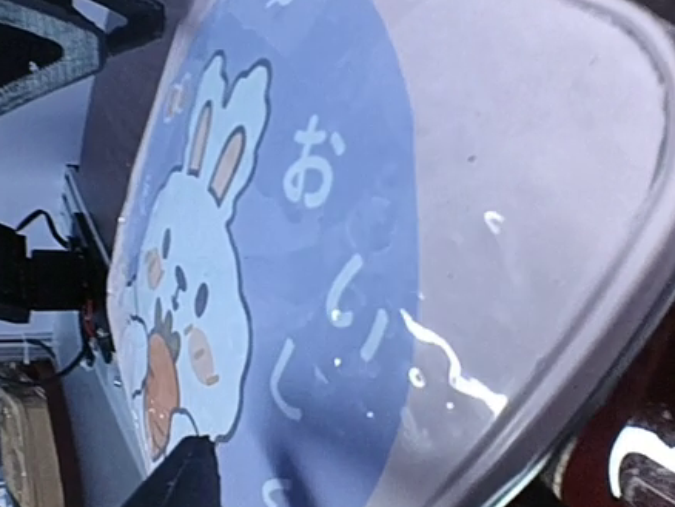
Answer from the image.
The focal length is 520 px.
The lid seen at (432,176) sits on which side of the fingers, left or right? right
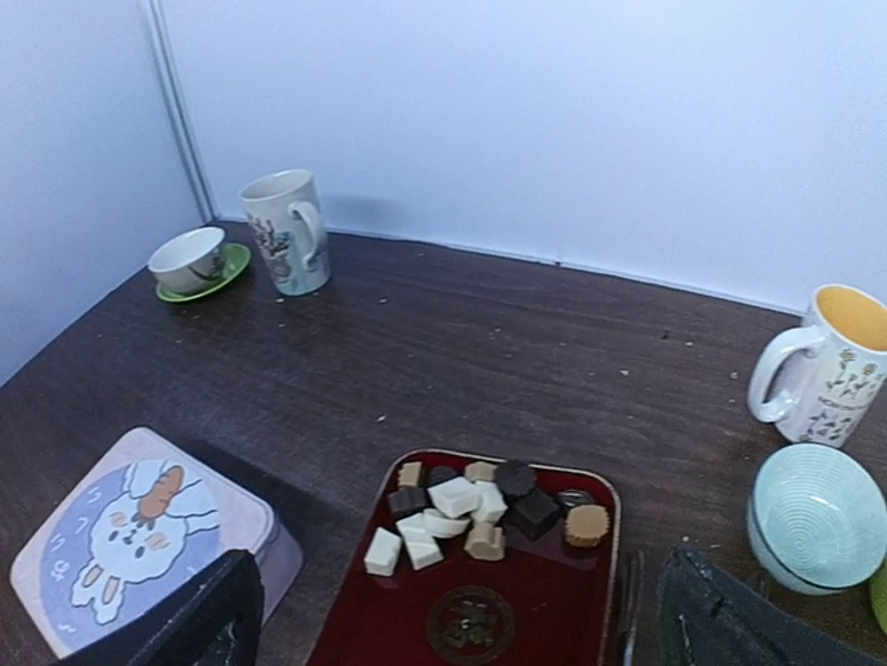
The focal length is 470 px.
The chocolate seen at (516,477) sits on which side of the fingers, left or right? right
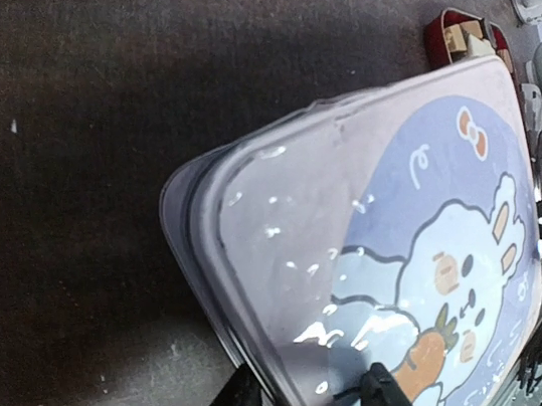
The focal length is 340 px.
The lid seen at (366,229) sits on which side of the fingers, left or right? right
